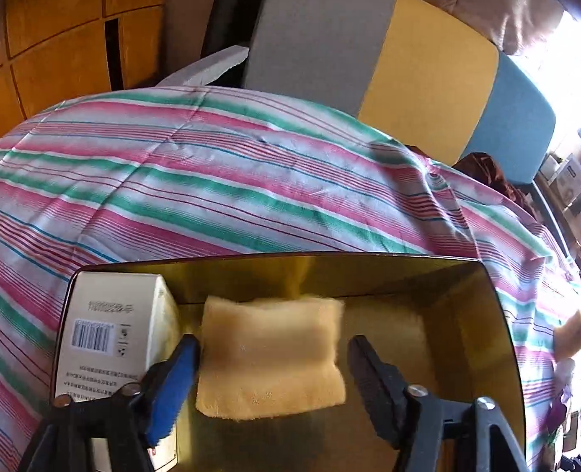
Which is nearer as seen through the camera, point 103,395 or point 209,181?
point 103,395

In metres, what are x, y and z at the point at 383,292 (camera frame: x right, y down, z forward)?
(0.068, 0.039, 0.175)

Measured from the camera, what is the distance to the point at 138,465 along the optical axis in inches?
1.24

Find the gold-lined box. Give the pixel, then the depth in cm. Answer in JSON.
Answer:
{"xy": [489, 311], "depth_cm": 14.0}

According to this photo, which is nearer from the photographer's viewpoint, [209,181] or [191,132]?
[209,181]

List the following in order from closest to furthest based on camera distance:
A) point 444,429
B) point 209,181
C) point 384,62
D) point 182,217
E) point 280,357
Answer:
1. point 444,429
2. point 280,357
3. point 182,217
4. point 209,181
5. point 384,62

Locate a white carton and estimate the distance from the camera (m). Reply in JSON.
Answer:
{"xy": [112, 336], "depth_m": 0.083}

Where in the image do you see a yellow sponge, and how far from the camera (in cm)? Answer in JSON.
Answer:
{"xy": [271, 353], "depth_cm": 10.5}

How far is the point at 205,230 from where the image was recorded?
7.26 inches

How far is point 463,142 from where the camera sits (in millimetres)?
657

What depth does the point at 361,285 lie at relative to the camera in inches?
6.26

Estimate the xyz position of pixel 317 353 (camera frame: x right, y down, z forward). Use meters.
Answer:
(0.013, 0.052, 0.105)

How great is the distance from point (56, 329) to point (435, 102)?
908mm

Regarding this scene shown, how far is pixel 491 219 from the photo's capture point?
0.882 ft

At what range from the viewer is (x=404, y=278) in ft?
0.527

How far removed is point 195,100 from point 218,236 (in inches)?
8.30

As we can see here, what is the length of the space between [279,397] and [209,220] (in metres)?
0.139

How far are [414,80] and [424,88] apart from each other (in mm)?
40

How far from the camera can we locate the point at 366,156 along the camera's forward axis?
28.9 centimetres

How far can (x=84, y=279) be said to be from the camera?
0.309 feet
